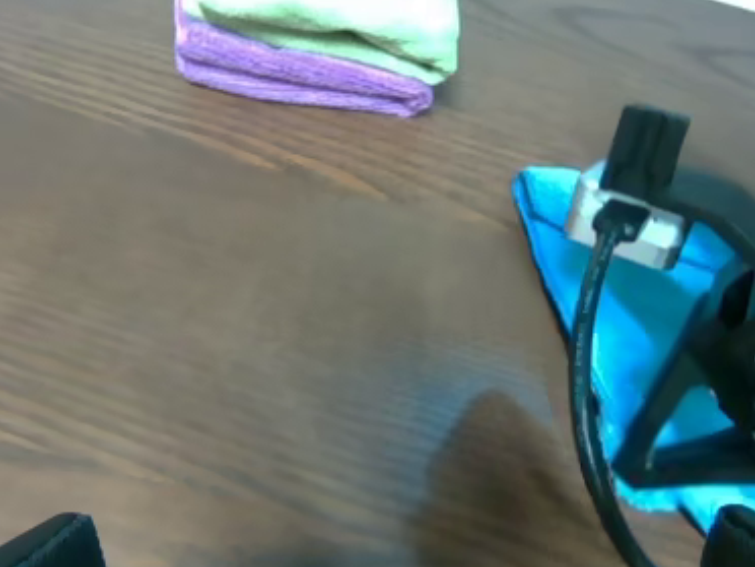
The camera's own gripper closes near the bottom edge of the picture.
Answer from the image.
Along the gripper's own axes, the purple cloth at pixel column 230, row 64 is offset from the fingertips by 0.089 m left, 0.034 m up and 0.319 m forward.
